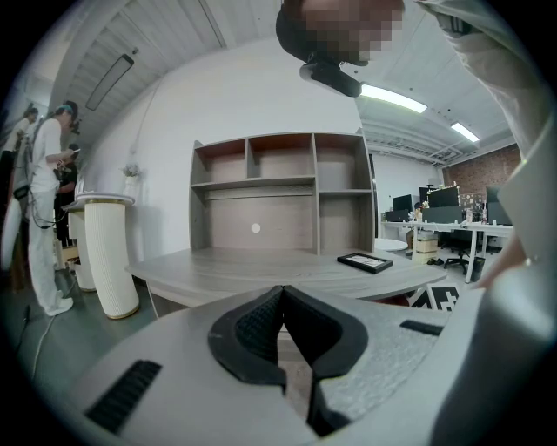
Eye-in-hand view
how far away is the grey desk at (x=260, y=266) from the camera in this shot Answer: Roughly 0.422 m
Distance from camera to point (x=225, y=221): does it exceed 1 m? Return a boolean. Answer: False
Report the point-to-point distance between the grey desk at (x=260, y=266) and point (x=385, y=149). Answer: Roughly 4.145 m
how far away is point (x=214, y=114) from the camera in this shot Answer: Roughly 0.703 m
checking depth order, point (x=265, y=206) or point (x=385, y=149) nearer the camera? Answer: Point (x=265, y=206)
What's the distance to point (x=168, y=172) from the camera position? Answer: Roughly 0.743 m
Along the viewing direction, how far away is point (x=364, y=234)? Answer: Roughly 0.580 m
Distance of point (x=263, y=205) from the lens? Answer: Roughly 0.678 m
